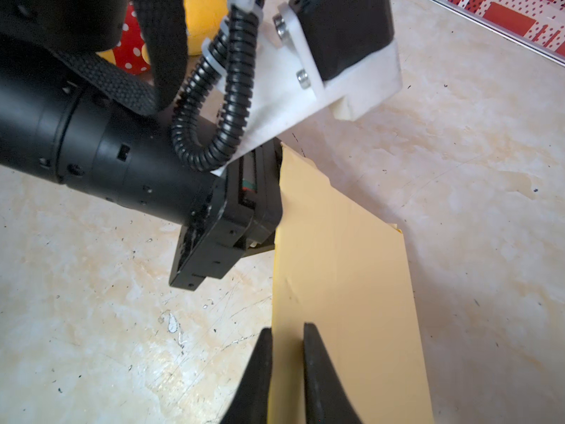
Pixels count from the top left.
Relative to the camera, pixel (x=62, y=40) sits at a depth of 2.8 inches.
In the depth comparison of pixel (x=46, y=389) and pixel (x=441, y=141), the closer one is pixel (x=46, y=389).
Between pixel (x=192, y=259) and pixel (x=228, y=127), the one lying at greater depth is pixel (x=192, y=259).
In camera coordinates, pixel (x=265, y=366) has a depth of 2.9 inches.
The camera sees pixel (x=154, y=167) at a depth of 4.1 inches.
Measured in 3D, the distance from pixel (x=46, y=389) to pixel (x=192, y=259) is 9.3 inches.
